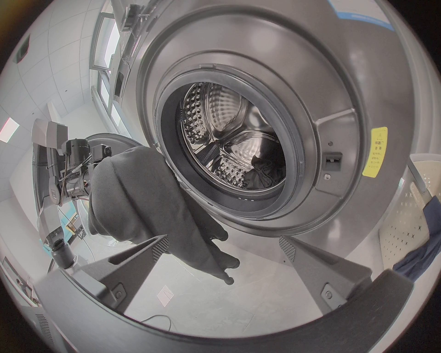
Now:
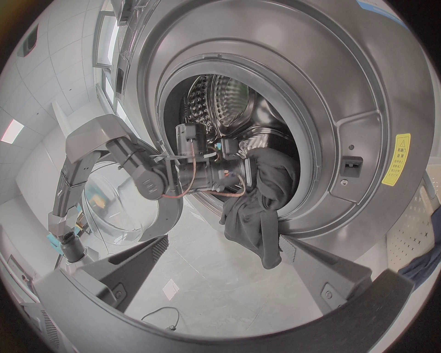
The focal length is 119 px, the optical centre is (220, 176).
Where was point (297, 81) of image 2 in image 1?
[279, 88]
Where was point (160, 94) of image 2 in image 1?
[158, 99]
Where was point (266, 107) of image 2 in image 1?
[257, 112]
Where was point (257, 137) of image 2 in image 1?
[250, 141]
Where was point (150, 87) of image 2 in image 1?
[149, 92]
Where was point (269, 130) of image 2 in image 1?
[261, 134]
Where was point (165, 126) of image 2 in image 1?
[161, 129]
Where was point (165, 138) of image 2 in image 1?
[162, 140]
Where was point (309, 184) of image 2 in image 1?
[295, 180]
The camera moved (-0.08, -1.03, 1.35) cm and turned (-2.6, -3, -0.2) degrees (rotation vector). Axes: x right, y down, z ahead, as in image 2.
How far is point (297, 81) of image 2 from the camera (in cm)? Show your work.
Match in image 1: (279, 88)
Lens distortion: too large to triangulate
Depth by eye ≈ 6.8 cm
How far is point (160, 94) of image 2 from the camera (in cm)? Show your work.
Match in image 1: (158, 99)
Lens distortion: too large to triangulate
Depth by eye ≈ 16.9 cm
